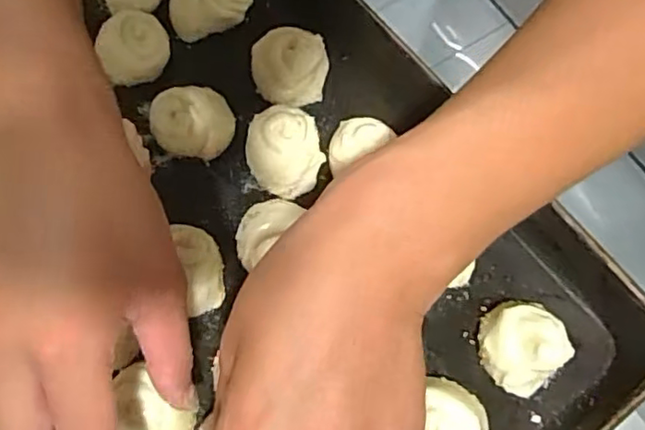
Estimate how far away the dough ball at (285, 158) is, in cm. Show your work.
Endpoints: (285, 106), (285, 199)
Actual size ~ 5.3 cm
Size in pixels = 199 - 106 = 93 px
Focal length ~ 610 px
Distance = focal length * actual size / size in pixels = 610 * 5.3 / 93 = 34.8 cm
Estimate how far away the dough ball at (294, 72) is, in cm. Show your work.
Endpoints: (290, 26), (290, 107)
Actual size ~ 4.8 cm
Size in pixels = 107 - 26 = 81 px
Distance = focal length * actual size / size in pixels = 610 * 4.8 / 81 = 36.1 cm
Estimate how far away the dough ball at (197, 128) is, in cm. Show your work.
Endpoints: (148, 122), (236, 122)
Actual size ~ 5.0 cm
Size in pixels = 236 - 148 = 88 px
Distance = focal length * actual size / size in pixels = 610 * 5.0 / 88 = 34.7 cm
